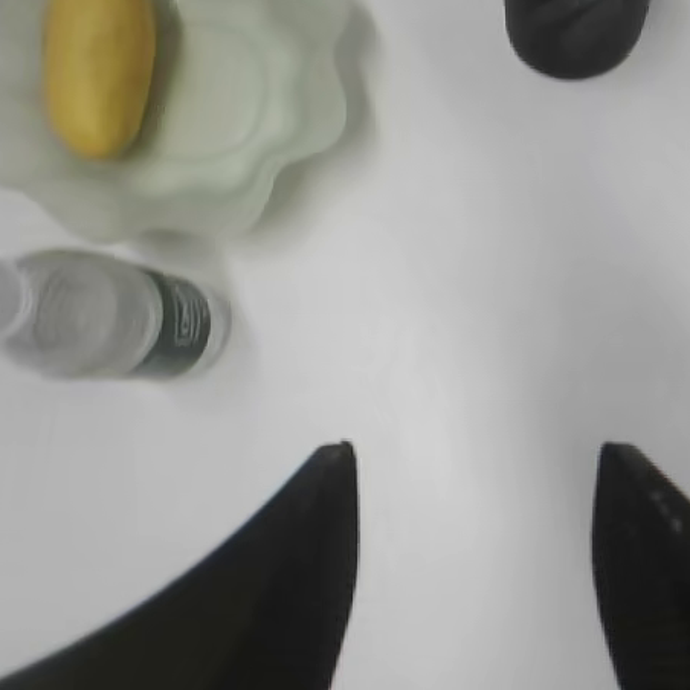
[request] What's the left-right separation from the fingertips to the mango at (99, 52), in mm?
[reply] 189 millimeters left
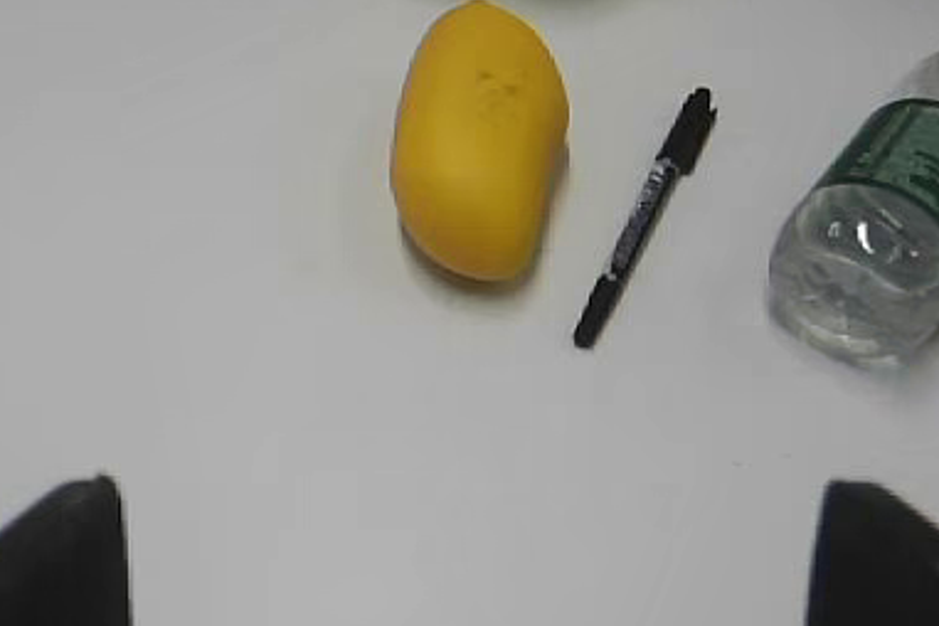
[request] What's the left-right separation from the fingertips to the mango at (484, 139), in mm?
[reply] 13 millimeters right
